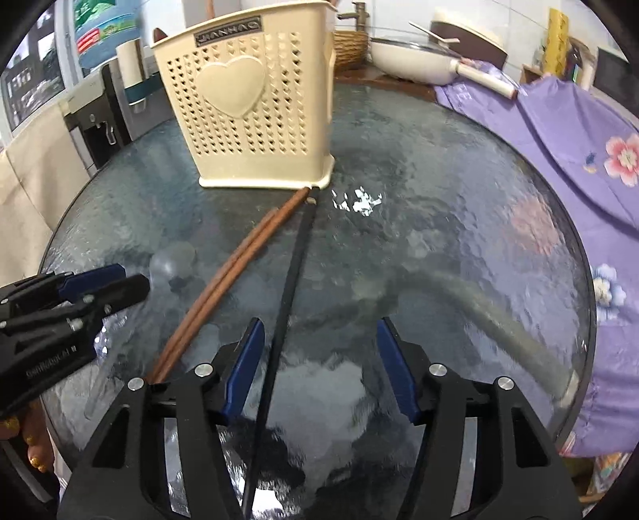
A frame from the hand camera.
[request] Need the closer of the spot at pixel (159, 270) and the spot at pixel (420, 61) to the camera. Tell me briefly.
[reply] Closer: the spot at pixel (159, 270)
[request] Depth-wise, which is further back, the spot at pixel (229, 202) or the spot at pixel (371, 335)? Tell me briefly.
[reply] Probably the spot at pixel (229, 202).
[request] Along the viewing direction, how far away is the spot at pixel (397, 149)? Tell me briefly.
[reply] 10.3 inches, roughly.
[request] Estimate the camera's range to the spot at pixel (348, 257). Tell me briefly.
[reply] Roughly 6.5 inches.
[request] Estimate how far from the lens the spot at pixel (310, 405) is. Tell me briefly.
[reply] That's 4.3 inches.
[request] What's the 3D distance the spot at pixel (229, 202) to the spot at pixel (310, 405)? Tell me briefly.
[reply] The distance is about 7.0 inches.
